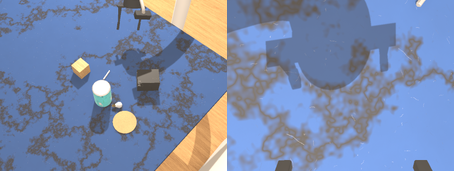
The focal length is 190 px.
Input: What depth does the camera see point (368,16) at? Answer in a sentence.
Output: Seen from the camera, point (368,16) lies at a depth of 23.0 cm.
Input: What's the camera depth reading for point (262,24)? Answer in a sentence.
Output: Relative to the camera, point (262,24) sits at a depth of 20.1 cm.
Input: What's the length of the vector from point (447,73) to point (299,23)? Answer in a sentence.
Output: Between point (447,73) and point (299,23), the distance is 20.6 cm.
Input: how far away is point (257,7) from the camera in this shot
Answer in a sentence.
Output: The estimated depth of point (257,7) from the camera is 19.9 cm.
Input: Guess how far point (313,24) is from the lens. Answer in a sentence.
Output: Measured from the camera, point (313,24) is 21.4 cm away.
